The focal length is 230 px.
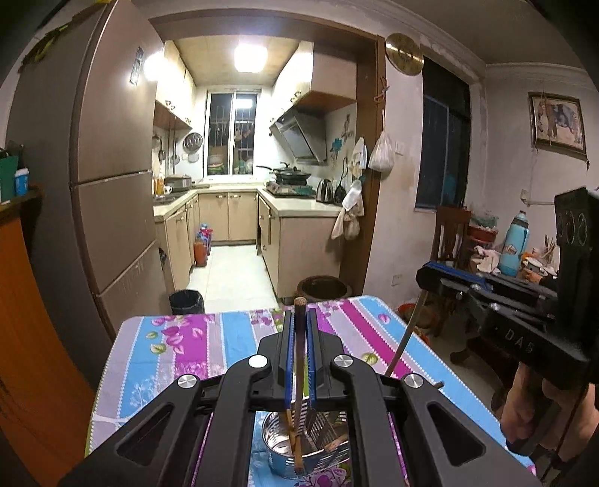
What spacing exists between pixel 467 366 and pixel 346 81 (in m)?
2.22

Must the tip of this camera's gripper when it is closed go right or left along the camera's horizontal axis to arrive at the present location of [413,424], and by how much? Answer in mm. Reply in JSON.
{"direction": "right", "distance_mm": 35}

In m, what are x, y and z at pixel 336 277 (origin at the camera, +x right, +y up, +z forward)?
(0.316, -0.186, 1.911)

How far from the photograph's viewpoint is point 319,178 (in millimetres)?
2200

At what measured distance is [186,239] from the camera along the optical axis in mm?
2033

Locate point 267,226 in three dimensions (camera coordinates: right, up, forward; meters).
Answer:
(-0.282, 0.267, 2.104)

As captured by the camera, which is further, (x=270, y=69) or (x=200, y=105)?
(x=200, y=105)

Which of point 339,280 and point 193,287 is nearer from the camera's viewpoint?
point 339,280

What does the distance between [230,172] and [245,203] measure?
742 millimetres

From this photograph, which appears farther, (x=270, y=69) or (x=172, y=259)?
(x=270, y=69)

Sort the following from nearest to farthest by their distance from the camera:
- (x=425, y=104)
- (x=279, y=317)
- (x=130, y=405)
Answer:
(x=130, y=405) < (x=279, y=317) < (x=425, y=104)

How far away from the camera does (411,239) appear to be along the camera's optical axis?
1631 millimetres

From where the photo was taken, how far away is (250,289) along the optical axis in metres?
2.11

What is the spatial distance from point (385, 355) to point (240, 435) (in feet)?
1.70

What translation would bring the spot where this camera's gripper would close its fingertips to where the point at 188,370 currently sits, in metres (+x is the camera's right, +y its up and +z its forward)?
(-0.226, -0.204, 0.265)

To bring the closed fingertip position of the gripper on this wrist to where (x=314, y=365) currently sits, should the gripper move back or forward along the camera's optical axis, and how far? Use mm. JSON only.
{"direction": "back", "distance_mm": 48}

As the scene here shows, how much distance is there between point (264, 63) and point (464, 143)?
2.27m

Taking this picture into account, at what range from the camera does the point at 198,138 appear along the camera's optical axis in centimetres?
274.6

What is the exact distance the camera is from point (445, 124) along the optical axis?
4.714 ft

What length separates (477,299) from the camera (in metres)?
0.11

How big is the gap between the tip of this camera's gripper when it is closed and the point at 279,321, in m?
0.47

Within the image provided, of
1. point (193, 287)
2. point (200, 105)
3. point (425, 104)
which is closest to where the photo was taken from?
point (425, 104)

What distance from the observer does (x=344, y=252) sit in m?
1.79

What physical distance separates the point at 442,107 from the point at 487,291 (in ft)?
6.86

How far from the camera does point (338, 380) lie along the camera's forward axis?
0.245ft

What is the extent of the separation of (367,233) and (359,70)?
1233mm

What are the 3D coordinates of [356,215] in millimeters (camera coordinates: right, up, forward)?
(383, 258, 1476)
